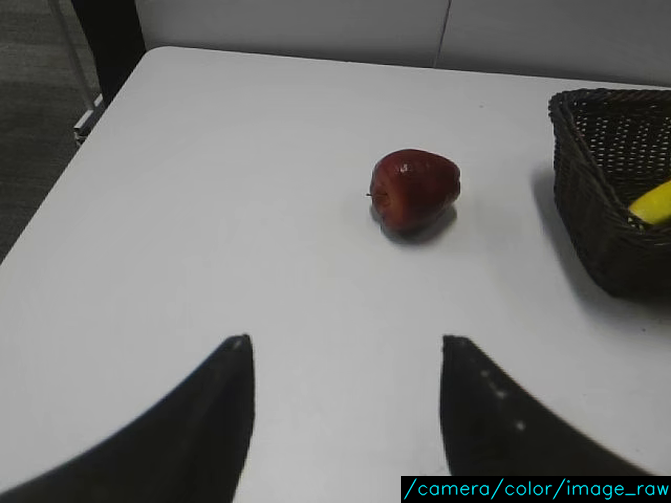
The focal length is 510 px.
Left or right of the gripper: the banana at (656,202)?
right
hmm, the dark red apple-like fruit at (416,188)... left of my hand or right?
right
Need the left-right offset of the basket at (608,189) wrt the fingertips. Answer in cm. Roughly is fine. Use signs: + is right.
20
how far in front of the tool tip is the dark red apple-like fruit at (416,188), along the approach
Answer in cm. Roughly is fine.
34
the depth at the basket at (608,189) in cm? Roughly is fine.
39
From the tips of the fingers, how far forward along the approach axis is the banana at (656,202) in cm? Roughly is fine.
33
